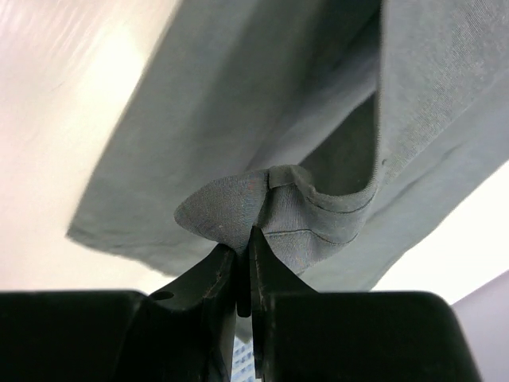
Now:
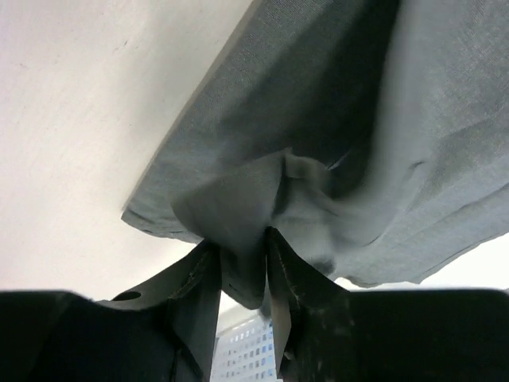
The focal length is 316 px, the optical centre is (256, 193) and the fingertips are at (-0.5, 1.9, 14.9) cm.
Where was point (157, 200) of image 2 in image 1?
[96, 215]
